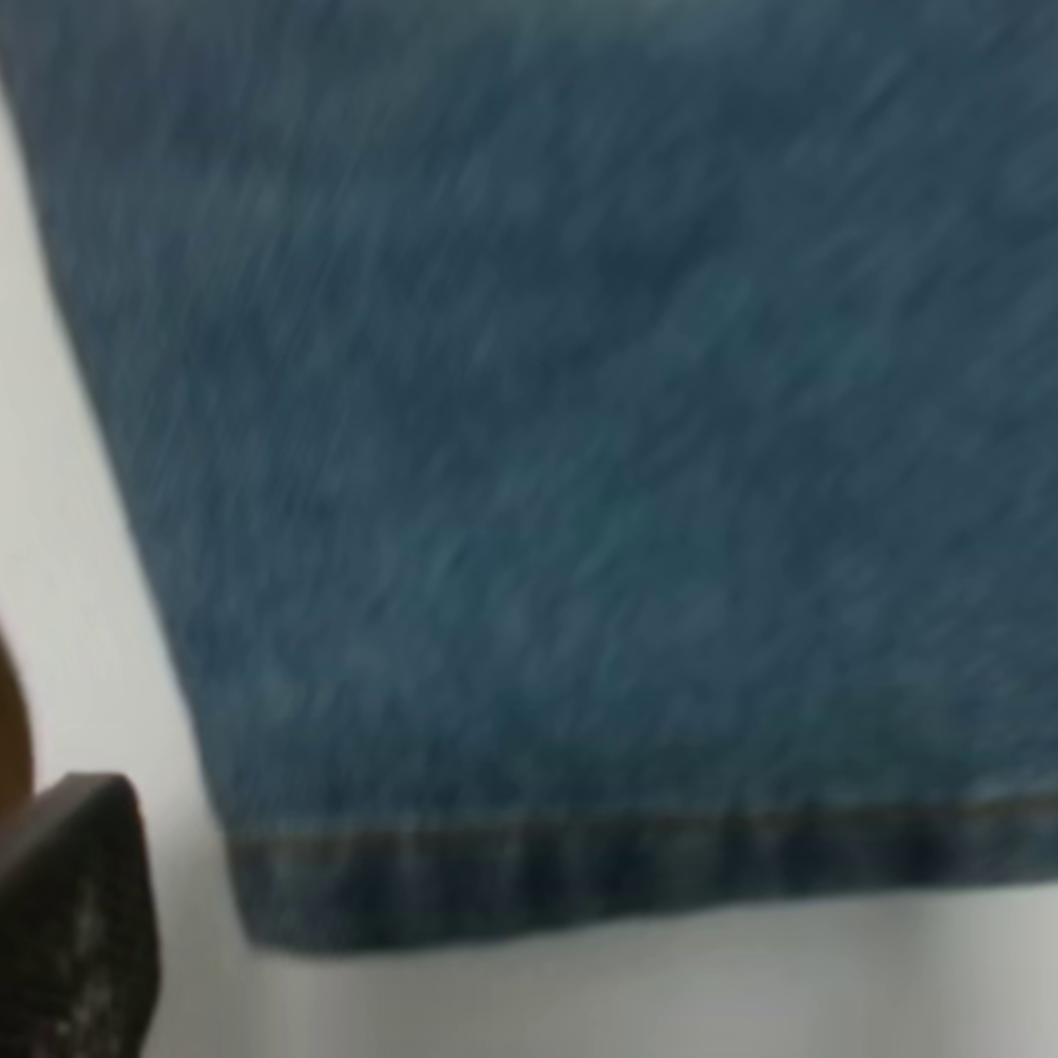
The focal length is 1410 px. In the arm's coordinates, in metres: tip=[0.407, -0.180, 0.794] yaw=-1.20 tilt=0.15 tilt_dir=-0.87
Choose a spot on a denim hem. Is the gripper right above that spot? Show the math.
Denim hem: at (411, 887)
Spot straight below the gripper: (613, 579)
Gap right in the image ≈ -0.028 m
Gap up in the image ≈ -0.041 m
Image right, in the arm's axes = (cos(yaw), sin(yaw)) = (cos(-1.20), sin(-1.20)) = (0.362, -0.932)
Image up, in the arm's axes = (-sin(yaw), cos(yaw)) = (0.932, 0.362)
Move = gap right × image right + gap up × image up = -0.028 × (0.362, -0.932) + (-0.041) × (0.932, 0.362) = (-0.048, 0.011) m
Goal = tip + move = (0.407, -0.180) + (-0.048, 0.011) = (0.359, -0.169) m
Distance to move = √((-0.048)² + 0.011²) = 0.049 m
Lined up (within 0.02 m)? 0.049 ≥ 0.02, so no
